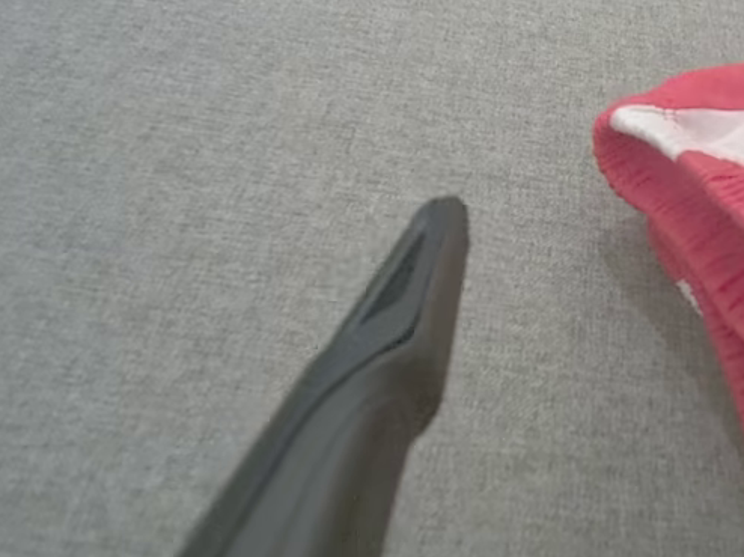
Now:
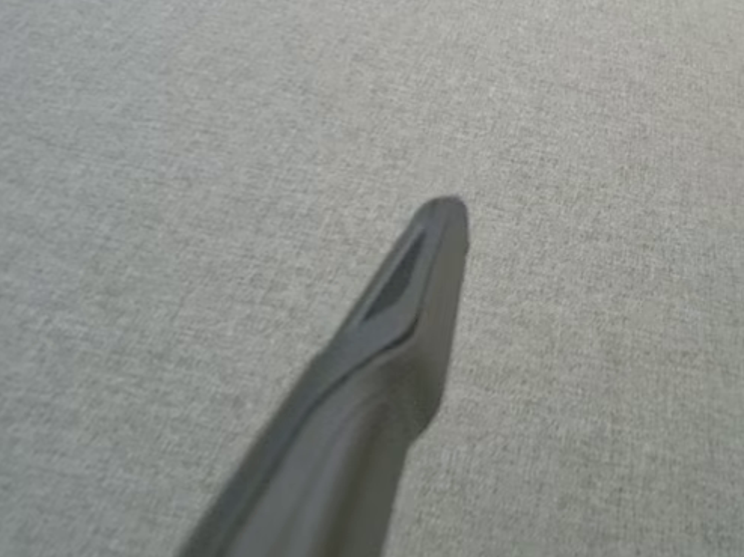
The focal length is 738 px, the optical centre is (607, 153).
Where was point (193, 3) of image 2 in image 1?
out of view
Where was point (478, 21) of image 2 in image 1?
[365, 77]
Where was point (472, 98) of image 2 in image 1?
[346, 216]
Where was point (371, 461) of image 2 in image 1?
on the gripper
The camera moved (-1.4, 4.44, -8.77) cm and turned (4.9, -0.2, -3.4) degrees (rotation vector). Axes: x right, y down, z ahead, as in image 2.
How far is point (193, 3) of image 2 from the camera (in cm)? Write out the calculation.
Same point in image 1: out of view, so can't triangulate
Depth ≈ 25.9 cm
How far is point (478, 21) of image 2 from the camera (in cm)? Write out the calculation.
Same point in image 1: (365, 77)
Lens distortion: small
Without the rotation = (365, 77) rotated by (-4.9, 0.2, 3.4) degrees = (372, 126)
Parallax in x = 372 - 478 = -106 px
Pixels from centre = 372 - 607 = -235 px
Depth = (focal length * move right - pixels from centre * move ahead) / parallax = (738 * (-1.4) - (-235) * (-8.77)) / (-106) = (-1033.2 - 2060.95) / (-106) = -3094.15 / (-106) = 29.2 cm
